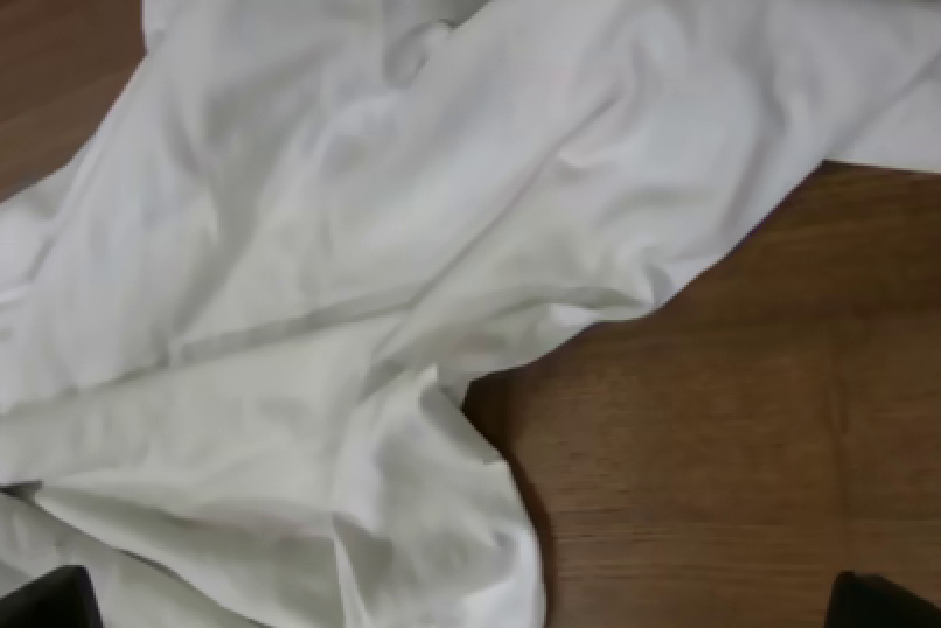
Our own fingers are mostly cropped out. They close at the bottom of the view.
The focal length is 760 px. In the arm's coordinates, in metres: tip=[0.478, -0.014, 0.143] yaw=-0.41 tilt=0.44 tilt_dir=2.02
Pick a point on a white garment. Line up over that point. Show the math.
White garment: at (456, 129)
Spot straight below the gripper: (645, 374)
Offset right in the picture ≈ -0.063 m
Offset up in the picture ≈ 0.077 m
Picture right, in the arm's axes = (cos(yaw), sin(yaw)) = (cos(-0.41), sin(-0.41)) = (0.917, -0.399)
Picture up, in the arm's axes = (-sin(yaw), cos(yaw)) = (0.399, 0.917)
Move = offset right × picture right + offset up × picture up = -0.063 × (0.917, -0.399) + 0.077 × (0.399, 0.917) = (-0.027, 0.096) m
Target = tip + move = (0.478, -0.014) + (-0.027, 0.096) = (0.451, 0.082) m
Distance to move = √((-0.027)² + 0.096²) = 0.100 m
Lined up before the move (within 0.02 m)? 0.100 ≥ 0.02, so no
